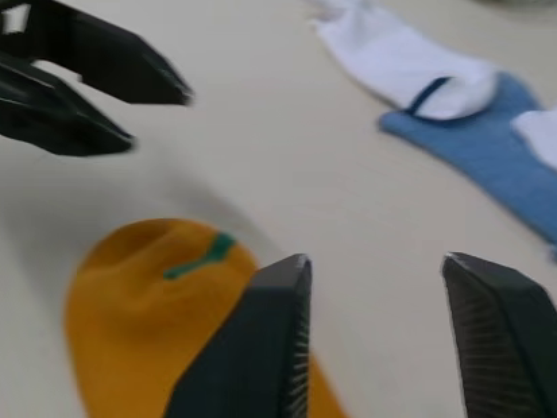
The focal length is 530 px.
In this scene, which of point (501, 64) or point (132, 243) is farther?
point (501, 64)

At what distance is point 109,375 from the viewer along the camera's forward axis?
7.85 inches

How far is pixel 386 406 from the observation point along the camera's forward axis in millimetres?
184

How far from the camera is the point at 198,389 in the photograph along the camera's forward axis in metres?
0.064

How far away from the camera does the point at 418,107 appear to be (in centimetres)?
31.2

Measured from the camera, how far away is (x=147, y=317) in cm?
21.3

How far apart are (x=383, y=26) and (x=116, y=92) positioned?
0.246 m

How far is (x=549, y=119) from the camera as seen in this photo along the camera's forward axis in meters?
0.288

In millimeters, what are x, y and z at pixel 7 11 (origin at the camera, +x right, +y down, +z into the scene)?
(-105, -77, 217)

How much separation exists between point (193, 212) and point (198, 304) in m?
0.076

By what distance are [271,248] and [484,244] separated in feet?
0.328

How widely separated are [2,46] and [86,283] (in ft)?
0.337

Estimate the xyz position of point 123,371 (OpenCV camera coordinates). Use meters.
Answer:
(-0.057, 0.060, 0.200)

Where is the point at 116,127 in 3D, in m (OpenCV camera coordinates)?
(-0.056, -0.028, 0.192)

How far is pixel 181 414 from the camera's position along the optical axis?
0.062m

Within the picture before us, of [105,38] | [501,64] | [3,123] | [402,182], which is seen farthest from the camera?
[501,64]

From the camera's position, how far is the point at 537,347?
0.063m

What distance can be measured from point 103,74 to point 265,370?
21.0cm

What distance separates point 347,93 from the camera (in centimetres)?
35.2

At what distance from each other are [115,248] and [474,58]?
28.0cm

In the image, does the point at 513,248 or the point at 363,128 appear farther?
the point at 363,128

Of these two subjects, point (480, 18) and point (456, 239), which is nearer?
point (456, 239)

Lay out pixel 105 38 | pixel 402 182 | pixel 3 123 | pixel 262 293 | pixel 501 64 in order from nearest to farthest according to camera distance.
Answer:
pixel 262 293
pixel 3 123
pixel 105 38
pixel 402 182
pixel 501 64
